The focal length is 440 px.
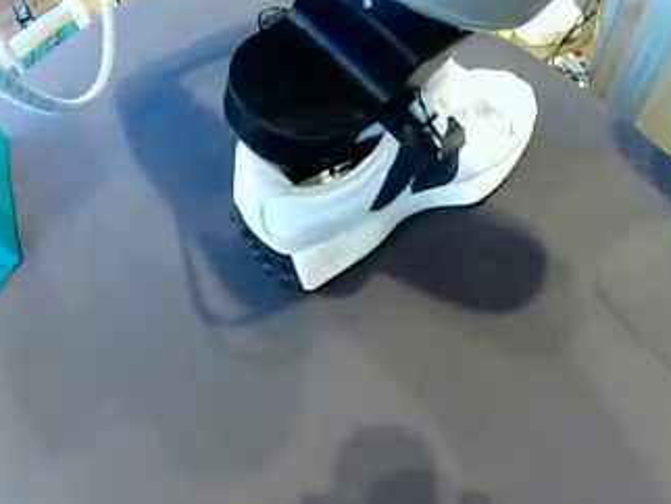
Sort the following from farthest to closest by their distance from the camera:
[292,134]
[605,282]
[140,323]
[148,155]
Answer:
[148,155] > [140,323] > [605,282] > [292,134]

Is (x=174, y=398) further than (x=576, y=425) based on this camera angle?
Yes

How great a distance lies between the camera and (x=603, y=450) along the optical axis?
0.246 metres

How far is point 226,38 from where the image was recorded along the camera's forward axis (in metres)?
0.596

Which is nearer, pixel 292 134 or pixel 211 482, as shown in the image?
pixel 292 134

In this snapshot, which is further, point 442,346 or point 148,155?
point 148,155

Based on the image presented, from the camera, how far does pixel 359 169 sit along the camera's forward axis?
11.49 inches

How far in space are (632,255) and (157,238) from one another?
0.436 metres

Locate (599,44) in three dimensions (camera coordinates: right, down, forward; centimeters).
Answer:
(49.5, -46.5, 72.2)

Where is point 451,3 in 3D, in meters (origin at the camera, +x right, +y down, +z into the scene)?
(0.035, -0.092, 0.137)

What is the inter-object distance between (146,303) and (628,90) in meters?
0.817

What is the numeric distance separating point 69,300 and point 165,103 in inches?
10.86

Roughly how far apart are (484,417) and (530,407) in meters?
0.035

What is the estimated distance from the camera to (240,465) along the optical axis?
284 millimetres

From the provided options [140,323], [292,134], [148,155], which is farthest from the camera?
[148,155]

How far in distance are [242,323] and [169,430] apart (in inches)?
4.00

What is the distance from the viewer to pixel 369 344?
31.6 cm

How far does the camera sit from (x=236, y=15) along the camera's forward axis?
2.090 ft

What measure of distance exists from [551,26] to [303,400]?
210.7 centimetres

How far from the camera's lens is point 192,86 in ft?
1.760

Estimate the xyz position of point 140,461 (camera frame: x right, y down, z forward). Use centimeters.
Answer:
(-16.2, 15.1, 29.6)

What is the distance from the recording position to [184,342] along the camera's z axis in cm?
34.2

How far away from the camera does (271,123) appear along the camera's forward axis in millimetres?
179
